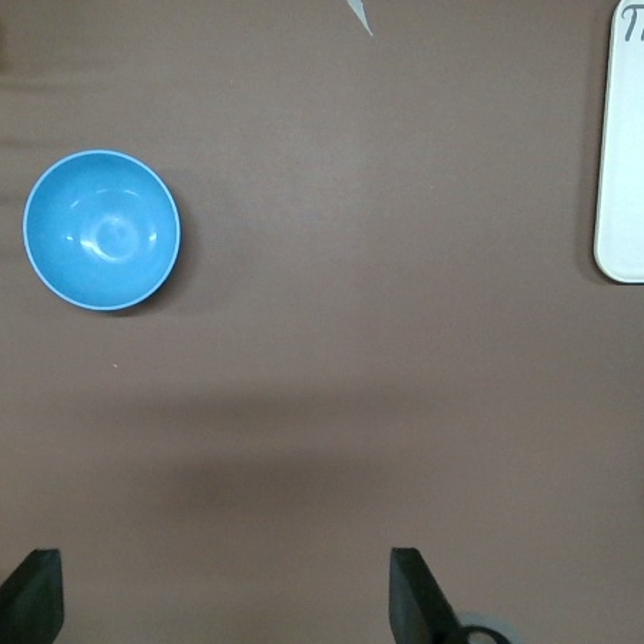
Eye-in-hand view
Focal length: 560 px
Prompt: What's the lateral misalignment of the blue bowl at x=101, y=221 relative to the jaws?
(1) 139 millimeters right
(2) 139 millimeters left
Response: 2

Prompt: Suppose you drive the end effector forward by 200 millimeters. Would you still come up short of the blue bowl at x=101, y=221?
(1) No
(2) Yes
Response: 2

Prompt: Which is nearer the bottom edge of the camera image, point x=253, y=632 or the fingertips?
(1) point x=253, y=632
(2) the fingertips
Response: 1

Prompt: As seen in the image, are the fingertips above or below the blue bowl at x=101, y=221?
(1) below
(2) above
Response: 1

